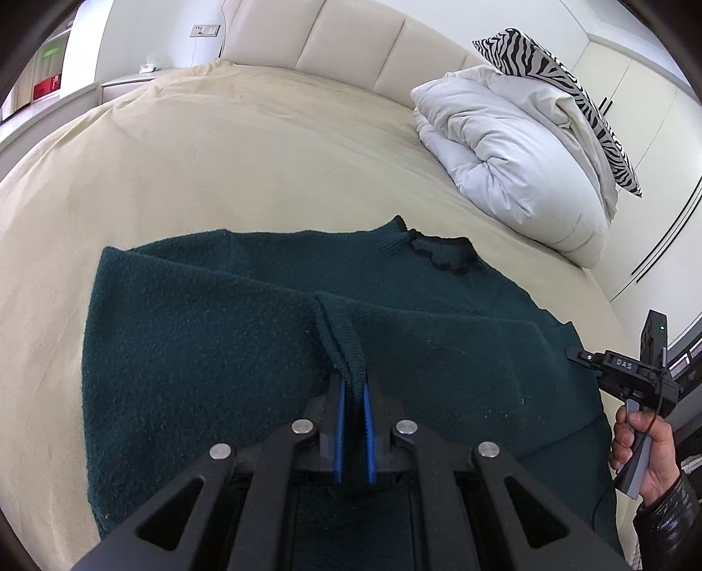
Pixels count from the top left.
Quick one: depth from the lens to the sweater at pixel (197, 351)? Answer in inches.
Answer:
~4.2 inches
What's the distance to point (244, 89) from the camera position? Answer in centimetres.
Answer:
~47.1 centimetres
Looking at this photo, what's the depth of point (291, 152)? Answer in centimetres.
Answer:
~29.7 centimetres
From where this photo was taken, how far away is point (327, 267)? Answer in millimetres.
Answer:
~181 millimetres
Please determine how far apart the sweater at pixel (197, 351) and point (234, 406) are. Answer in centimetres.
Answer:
~3.0 centimetres
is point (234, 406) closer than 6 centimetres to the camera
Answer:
No
